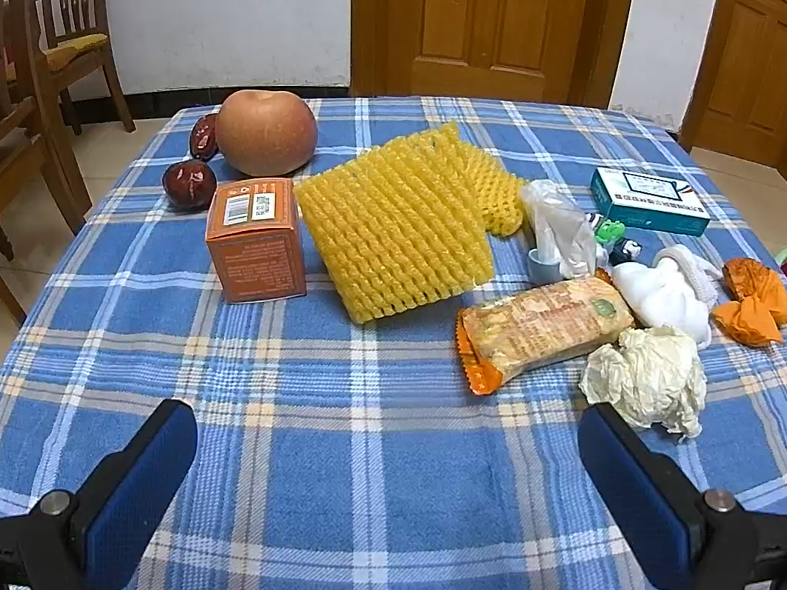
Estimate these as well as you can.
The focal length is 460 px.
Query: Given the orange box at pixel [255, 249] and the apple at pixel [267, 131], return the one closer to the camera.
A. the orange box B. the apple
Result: A.
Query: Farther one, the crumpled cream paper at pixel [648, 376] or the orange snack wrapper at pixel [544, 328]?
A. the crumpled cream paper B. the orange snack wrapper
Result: B.
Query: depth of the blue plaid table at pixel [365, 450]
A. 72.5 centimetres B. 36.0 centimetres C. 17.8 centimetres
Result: C.
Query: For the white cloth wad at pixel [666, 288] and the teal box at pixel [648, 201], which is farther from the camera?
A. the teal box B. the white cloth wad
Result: A.
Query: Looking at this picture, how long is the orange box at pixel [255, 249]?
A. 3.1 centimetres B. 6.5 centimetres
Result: B.
